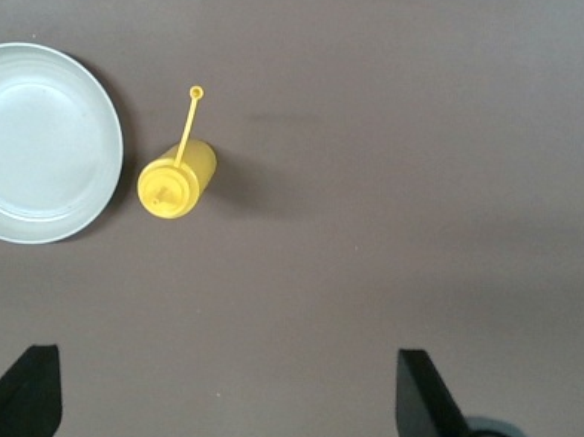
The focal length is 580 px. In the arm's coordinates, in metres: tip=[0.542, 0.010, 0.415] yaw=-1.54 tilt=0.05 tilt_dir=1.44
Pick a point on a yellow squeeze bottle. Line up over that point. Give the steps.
Yellow squeeze bottle: at (173, 180)
Spot straight below the gripper: (275, 167)
Gap right in the picture ≈ -0.070 m
Gap up in the picture ≈ 0.011 m, ignoring height (the point only appears below the landing spot because of the viewpoint)
Picture right, in the arm's axes = (cos(yaw), sin(yaw)) = (cos(-1.54), sin(-1.54)) = (0.031, -1.000)
Picture up, in the arm's axes = (-sin(yaw), cos(yaw)) = (1.000, 0.031)
Move = gap right * picture right + gap up * picture up = -0.070 * (0.031, -1.000) + 0.011 * (1.000, 0.031) = (0.009, 0.070) m
Goal = tip + move = (0.542, 0.010) + (0.009, 0.070) = (0.551, 0.080) m
Length of the move = sqrt(0.009^2 + 0.070^2) = 0.071 m
Lined up before the move (within 0.02 m)? 0.071 >= 0.02, so no
